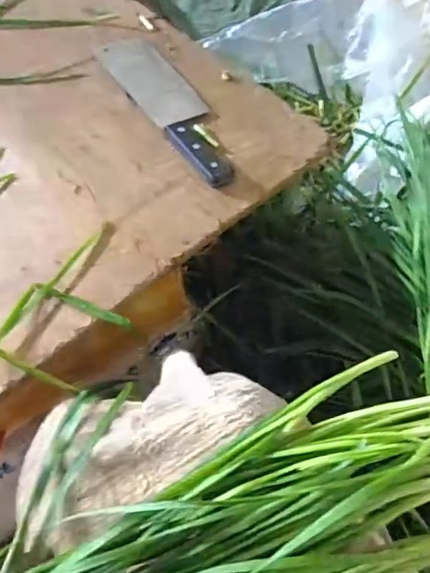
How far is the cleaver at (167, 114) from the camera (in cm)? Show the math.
Endpoints: (109, 43), (233, 181)
Physical span ≈ 21.3 cm
Span in the image = √((233 − 109)² + (181 − 43)²) = 186 px
Focal length ≈ 490 px
Depth = focal length × physical span / span in the image = 490 × 21.3 / 186 = 56.1 cm
